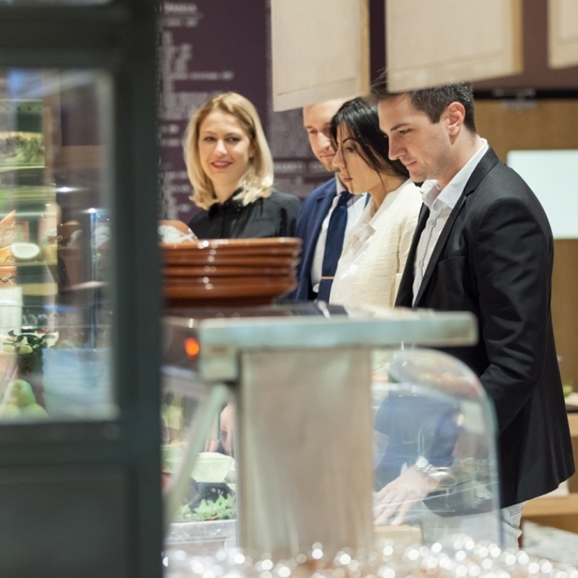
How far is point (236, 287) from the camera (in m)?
3.362
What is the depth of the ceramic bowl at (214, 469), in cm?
365.6
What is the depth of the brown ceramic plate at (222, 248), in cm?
335.7
